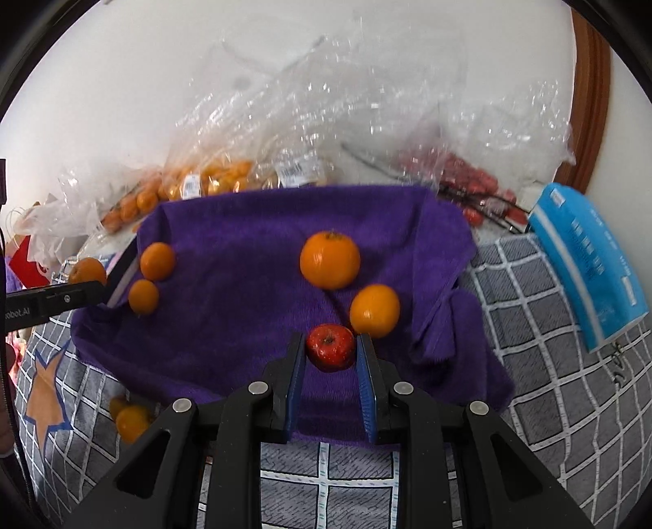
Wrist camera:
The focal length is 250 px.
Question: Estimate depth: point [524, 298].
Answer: 16.3 centimeters

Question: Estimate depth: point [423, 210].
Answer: 20.6 centimeters

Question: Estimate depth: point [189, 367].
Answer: 15.6 centimeters

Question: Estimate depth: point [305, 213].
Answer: 24.1 centimeters

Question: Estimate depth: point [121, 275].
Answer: 20.6 centimeters

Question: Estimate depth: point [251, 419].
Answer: 6.1 centimeters

